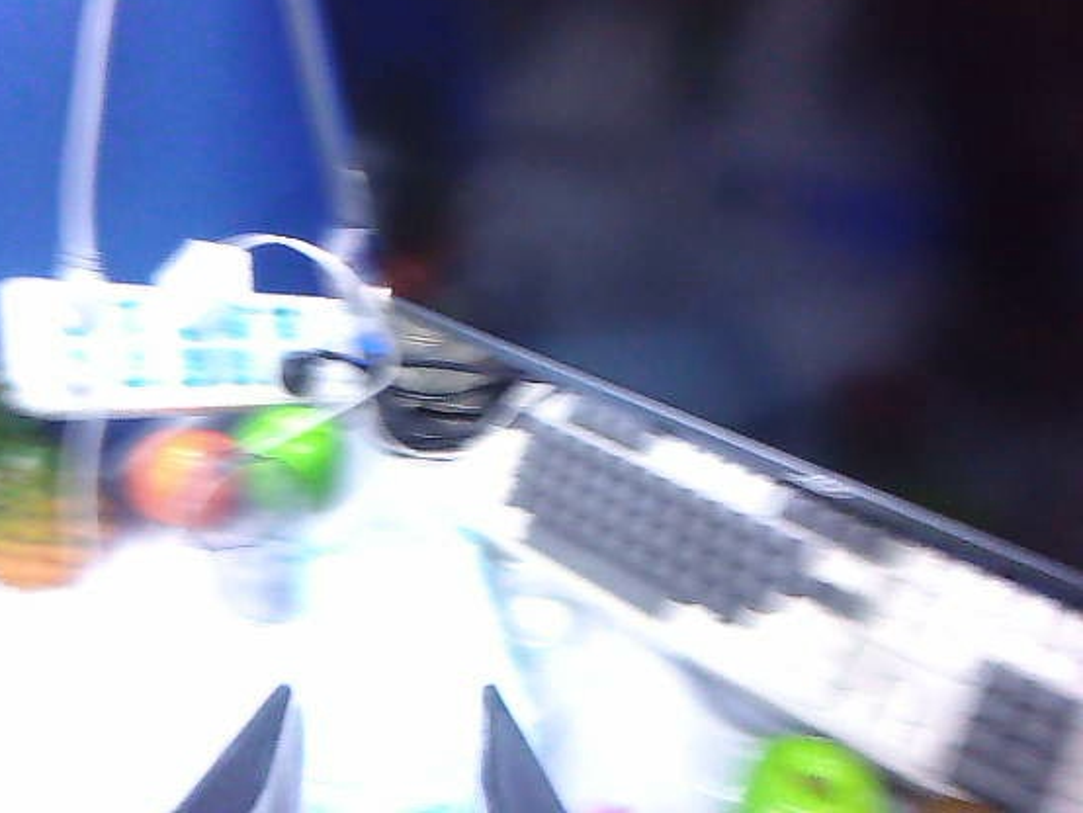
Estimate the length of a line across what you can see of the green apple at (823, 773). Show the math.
True span ≈ 6.0 cm
Edge pixels: (751, 773), (876, 773)
Span in the image = 876 - 751 = 125 px
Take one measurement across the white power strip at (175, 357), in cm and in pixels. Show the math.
True span ≈ 9.6 cm
Edge pixels: (175, 288), (175, 411)
Span in the image = 411 - 288 = 123 px
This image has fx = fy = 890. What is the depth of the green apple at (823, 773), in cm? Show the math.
Depth = focal length × true span / span in the image = 890 × 6.0 / 125 = 42.7 cm
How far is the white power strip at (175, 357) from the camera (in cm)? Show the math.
Depth = focal length × true span / span in the image = 890 × 9.6 / 123 = 69.5 cm
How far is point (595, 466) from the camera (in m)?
0.64
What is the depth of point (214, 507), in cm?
65.8
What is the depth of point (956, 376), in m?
0.37
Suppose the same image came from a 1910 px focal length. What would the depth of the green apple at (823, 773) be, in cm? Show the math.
Depth = focal length × true span / span in the image = 1910 × 6.0 / 125 = 91.7 cm
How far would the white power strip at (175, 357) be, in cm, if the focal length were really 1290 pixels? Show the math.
Depth = focal length × true span / span in the image = 1290 × 9.6 / 123 = 100.7 cm
